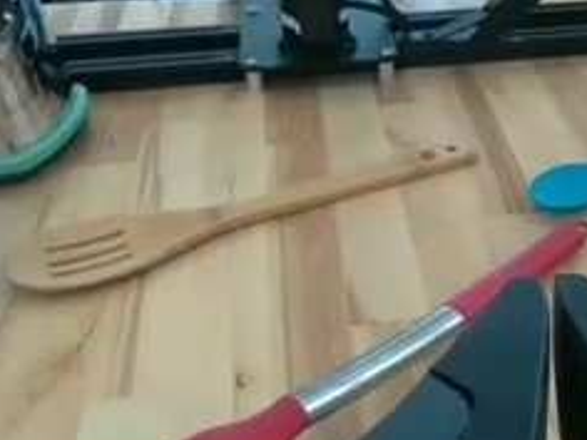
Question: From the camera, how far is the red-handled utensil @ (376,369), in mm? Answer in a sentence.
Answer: The red-handled utensil @ (376,369) appears at a camera distance of 381 mm.

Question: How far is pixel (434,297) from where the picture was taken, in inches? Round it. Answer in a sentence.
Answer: The range from the camera to pixel (434,297) is 18 in.

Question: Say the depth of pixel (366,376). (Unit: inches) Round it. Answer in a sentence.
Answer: The camera is separated from pixel (366,376) by 15 in.

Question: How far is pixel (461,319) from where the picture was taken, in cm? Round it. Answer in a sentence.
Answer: In this image, the depth of pixel (461,319) is roughly 41 cm.

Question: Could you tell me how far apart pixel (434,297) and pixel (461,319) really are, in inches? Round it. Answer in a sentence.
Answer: The distance separating pixel (434,297) and pixel (461,319) is roughly 2 in.

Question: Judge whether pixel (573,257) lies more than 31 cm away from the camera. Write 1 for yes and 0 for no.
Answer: 1

